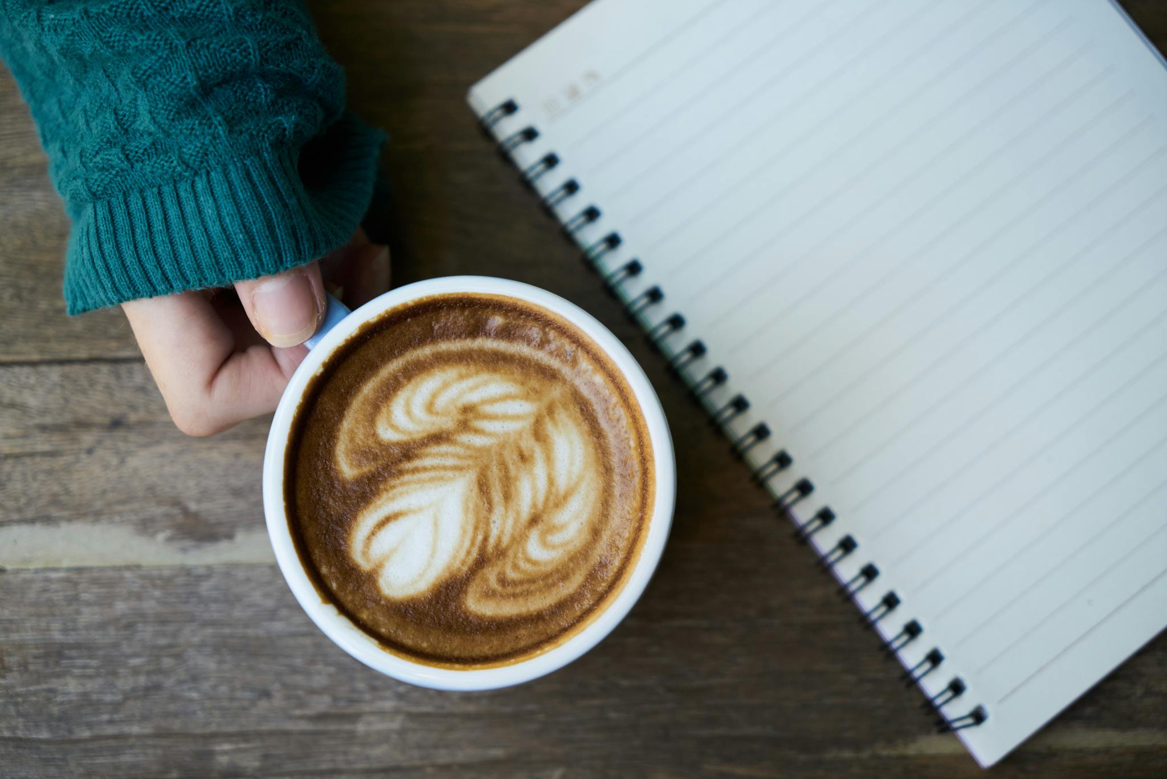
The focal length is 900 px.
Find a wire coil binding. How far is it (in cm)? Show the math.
Position in the image: (726, 408)
Edge pixels: (493, 109), (974, 725)
Span in pixels = sqrt((974 - 493)^2 + (725 - 109)^2) = 782 px
Physical span ≈ 21.4 cm
Depth = focal length * physical span / span in pixels = 900 * 21.4 / 782 = 24.6 cm
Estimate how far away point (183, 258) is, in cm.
18.9
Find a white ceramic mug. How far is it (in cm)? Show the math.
Position in the image: (358, 637)
Edge pixels: (264, 507), (673, 475)
Span in pixels = sqrt((673 - 264)^2 + (507 - 475)^2) = 410 px
Physical span ≈ 8.9 cm
Depth = focal length * physical span / span in pixels = 900 * 8.9 / 410 = 19.5 cm
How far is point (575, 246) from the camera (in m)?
0.256
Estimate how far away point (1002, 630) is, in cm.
24.2
